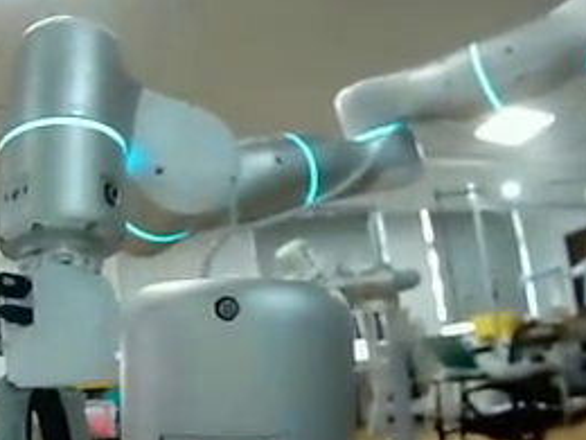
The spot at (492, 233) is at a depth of 187.0 in.
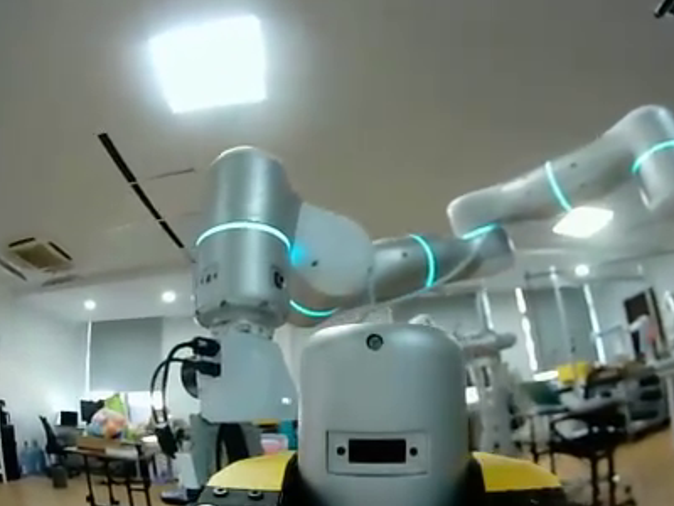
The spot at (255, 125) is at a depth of 88.3 in.
